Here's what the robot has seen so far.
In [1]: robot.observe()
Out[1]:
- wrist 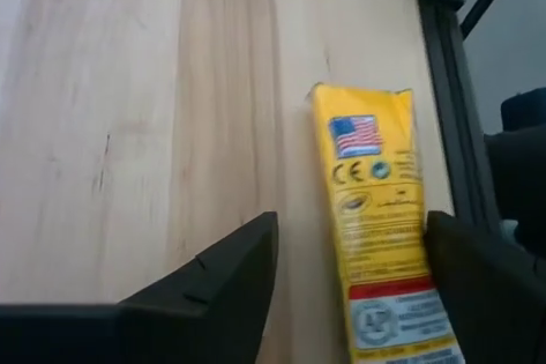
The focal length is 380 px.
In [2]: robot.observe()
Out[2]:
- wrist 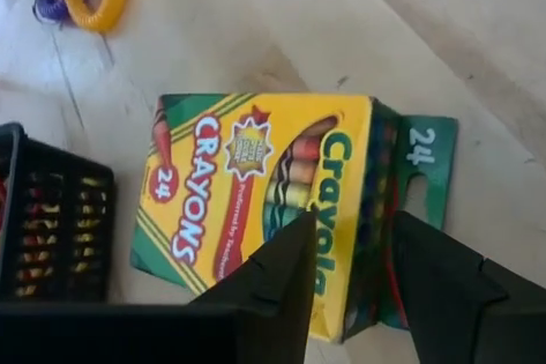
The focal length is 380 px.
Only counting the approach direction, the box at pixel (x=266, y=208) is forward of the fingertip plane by 0.5 inches.
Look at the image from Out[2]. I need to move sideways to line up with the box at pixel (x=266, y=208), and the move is 1.1 inches left.
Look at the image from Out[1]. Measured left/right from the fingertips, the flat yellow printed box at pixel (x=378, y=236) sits 0.2 inches right.
